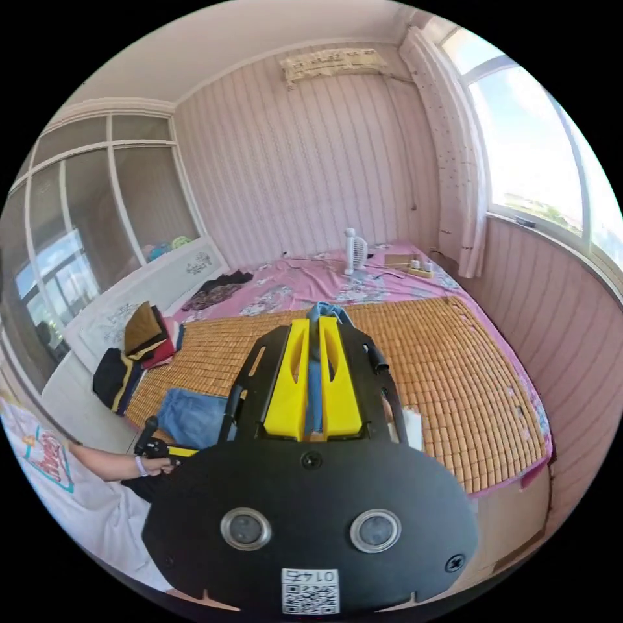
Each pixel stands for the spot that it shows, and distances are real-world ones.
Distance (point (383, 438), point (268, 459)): 1.5in
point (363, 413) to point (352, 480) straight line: 1.0in
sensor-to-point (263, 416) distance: 2.4in
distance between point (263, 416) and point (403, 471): 2.0in
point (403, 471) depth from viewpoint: 1.5in
